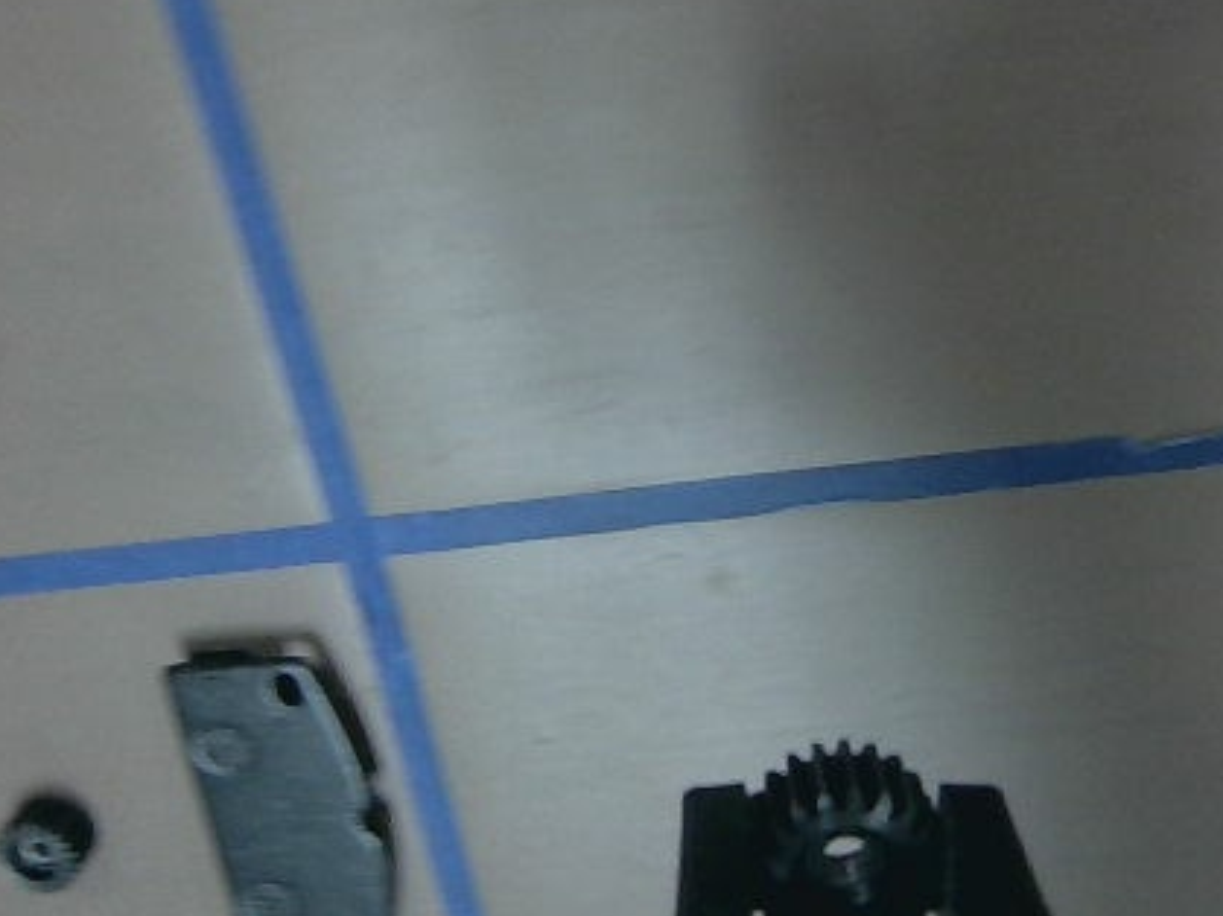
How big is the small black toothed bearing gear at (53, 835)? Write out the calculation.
Actual size ~ 2.2 cm
Endpoints: (16, 873), (80, 809)
Size in the image = sqrt((80 - 16)**2 + (873 - 809)**2) = 91 px
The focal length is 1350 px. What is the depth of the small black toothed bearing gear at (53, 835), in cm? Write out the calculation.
Distance = focal length * actual size / size in the image = 1350 * 2.2 / 91 = 32.6 cm
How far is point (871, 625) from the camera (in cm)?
31.6
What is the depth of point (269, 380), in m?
0.302
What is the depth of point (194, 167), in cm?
28.6
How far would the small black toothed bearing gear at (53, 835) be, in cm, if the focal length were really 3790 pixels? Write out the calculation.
Distance = focal length * actual size / size in the image = 3790 * 2.2 / 91 = 91.6 cm
